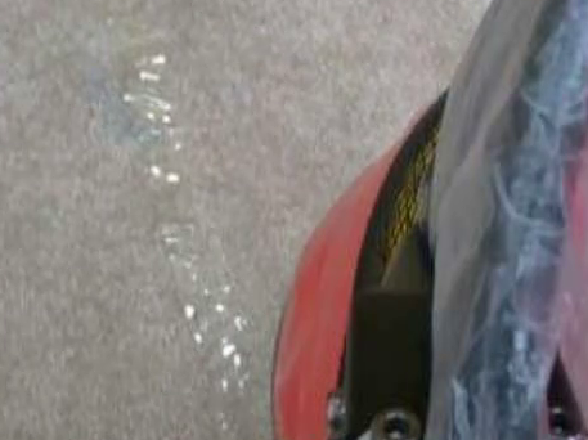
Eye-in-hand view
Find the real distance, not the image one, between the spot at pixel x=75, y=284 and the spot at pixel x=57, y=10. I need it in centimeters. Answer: Around 20.5 cm
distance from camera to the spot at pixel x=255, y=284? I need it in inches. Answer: Around 20.3 in
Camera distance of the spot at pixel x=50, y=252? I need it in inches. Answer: Around 18.9 in
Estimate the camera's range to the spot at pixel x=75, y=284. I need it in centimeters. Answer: Around 47.6 cm
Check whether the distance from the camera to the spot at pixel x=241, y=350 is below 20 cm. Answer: No
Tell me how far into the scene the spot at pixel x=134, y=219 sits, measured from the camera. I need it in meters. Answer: Around 0.512 m
